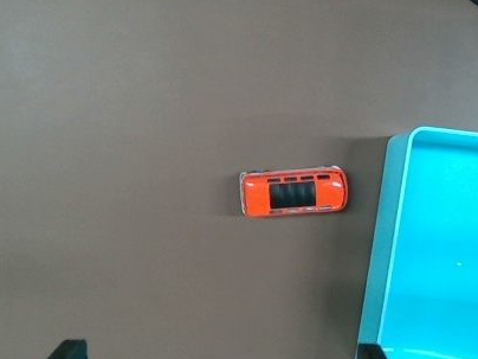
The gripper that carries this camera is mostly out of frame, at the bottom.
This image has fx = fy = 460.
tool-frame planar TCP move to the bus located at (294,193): Right by 55 millimetres, then up by 12 millimetres.
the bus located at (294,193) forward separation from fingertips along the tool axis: 338 millimetres.
